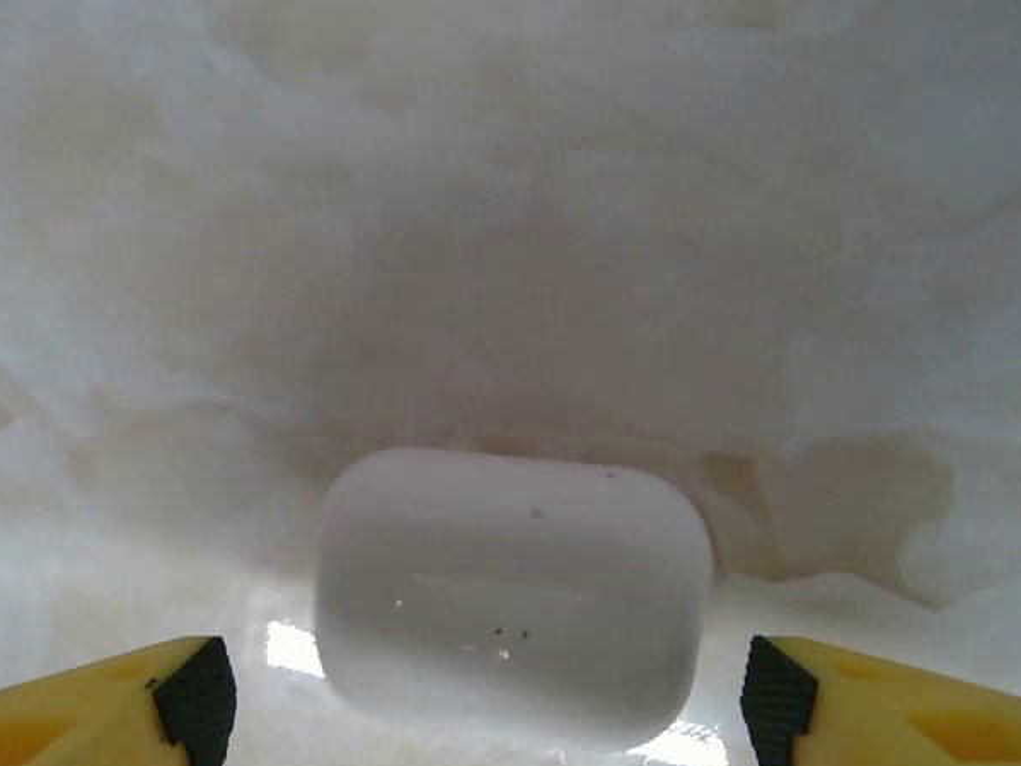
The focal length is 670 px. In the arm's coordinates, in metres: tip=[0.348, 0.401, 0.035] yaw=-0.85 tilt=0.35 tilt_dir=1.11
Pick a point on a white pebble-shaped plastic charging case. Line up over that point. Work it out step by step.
White pebble-shaped plastic charging case: at (512, 597)
Where the gripper would land: (493, 660)
Gap right in the picture ≈ 0.003 m
Gap up in the picture ≈ 0.009 m
Picture right, in the arm's axes = (cos(yaw), sin(yaw)) = (cos(-0.85), sin(-0.85)) = (0.660, -0.751)
Picture up, in the arm's axes = (-sin(yaw), cos(yaw)) = (0.751, 0.660)
Move = gap right × picture right + gap up × picture up = 0.003 × (0.660, -0.751) + 0.009 × (0.751, 0.660) = (0.009, 0.004) m
New position = tip + move = (0.348, 0.401) + (0.009, 0.004) = (0.357, 0.405) m
Length of the move = √(0.009² + 0.004²) = 0.010 m
Lined up to begin with (within 0.02 m)? 0.010 < 0.02, so yes
